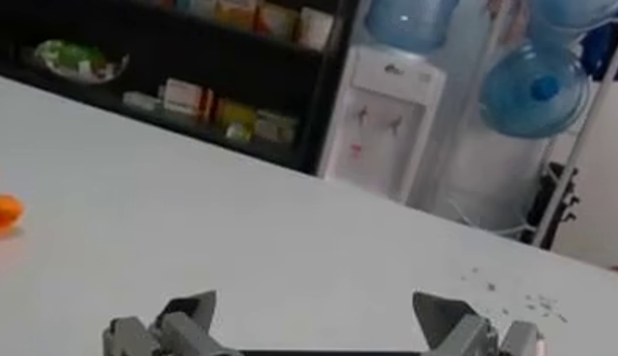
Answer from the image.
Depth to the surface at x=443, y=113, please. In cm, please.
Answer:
186.3 cm
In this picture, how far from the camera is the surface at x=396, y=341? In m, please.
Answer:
0.417 m
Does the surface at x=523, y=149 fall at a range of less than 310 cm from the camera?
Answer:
yes
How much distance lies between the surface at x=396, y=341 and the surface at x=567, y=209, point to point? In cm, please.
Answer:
172.4 cm
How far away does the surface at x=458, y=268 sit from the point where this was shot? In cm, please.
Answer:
56.3 cm
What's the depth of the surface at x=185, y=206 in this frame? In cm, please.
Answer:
53.9 cm
